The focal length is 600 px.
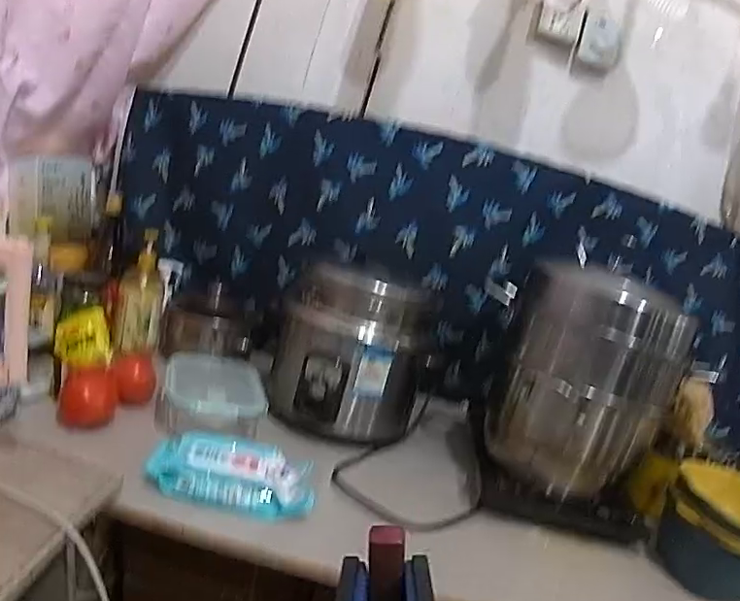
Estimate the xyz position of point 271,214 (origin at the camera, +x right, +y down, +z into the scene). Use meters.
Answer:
(-0.192, -0.174, 1.163)

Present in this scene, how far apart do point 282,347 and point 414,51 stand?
691 mm

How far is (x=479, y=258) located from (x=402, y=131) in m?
0.281

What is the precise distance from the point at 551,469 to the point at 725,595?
33.8cm

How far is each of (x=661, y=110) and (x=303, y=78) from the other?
0.767m

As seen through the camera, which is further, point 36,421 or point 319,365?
point 319,365

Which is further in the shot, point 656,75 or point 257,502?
point 656,75

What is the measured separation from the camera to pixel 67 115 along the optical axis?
965 millimetres

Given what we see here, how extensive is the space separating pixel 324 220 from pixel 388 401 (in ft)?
1.323

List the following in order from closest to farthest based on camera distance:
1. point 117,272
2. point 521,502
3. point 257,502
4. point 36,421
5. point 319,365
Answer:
point 257,502 → point 36,421 → point 521,502 → point 319,365 → point 117,272

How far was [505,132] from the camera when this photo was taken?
119.3 centimetres

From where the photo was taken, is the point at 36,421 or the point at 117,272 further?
the point at 117,272

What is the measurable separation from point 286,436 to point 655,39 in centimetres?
112.9

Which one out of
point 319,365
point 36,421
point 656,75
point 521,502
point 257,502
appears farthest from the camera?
point 656,75

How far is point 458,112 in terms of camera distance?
3.922ft

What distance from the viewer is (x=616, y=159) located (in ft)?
3.883

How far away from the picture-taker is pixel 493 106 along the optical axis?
3.897 ft

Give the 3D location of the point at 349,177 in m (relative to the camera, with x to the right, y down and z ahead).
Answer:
(-0.040, -0.236, 1.124)

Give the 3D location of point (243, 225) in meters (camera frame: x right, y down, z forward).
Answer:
(-0.252, -0.155, 1.178)

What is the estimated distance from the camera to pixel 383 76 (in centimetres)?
119.5

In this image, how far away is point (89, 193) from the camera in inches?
43.84

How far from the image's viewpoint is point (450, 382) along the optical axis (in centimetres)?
120.0

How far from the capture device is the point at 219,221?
1183mm
